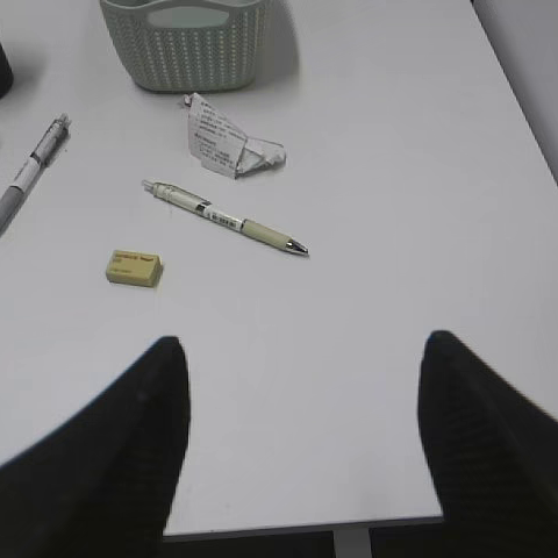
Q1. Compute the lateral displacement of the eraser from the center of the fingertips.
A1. Left by 120 mm.

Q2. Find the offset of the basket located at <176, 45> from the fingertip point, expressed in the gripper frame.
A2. Left by 104 mm, up by 36 mm and forward by 419 mm.

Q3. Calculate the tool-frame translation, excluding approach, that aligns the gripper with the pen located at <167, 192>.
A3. Left by 104 mm and down by 65 mm.

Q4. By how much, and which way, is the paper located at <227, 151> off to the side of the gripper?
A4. Left by 59 mm.

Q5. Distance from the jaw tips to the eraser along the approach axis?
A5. 262 mm.

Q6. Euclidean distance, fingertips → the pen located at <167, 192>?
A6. 353 mm.

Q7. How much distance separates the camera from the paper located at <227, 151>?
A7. 461 mm.

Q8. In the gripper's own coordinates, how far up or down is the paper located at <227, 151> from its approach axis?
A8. Down by 40 mm.

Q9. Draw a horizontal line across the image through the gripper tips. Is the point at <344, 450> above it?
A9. No.

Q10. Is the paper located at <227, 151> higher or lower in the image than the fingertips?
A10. Higher.

